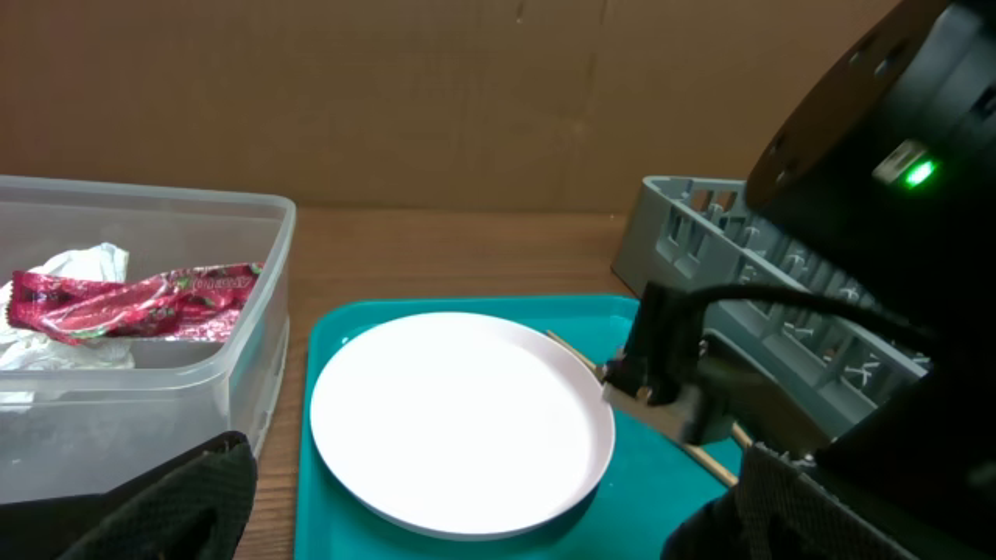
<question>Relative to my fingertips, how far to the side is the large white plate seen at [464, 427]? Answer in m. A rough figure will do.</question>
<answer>0.02 metres left</answer>
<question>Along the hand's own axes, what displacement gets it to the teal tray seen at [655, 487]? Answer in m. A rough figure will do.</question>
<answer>0.10 metres right, 0.17 metres down and 0.15 metres forward</answer>
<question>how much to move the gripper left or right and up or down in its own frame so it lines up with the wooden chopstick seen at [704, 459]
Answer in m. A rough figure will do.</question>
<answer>0.13 metres right and 0.17 metres down</answer>
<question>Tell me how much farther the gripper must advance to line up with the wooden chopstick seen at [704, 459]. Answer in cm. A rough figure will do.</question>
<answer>17 centimetres</answer>
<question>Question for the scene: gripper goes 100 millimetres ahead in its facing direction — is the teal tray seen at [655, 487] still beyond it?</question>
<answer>Yes</answer>
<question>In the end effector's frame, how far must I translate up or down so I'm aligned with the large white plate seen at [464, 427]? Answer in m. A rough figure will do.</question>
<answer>0.15 metres down</answer>
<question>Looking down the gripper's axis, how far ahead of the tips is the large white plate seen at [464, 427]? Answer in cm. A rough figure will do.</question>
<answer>18 centimetres</answer>
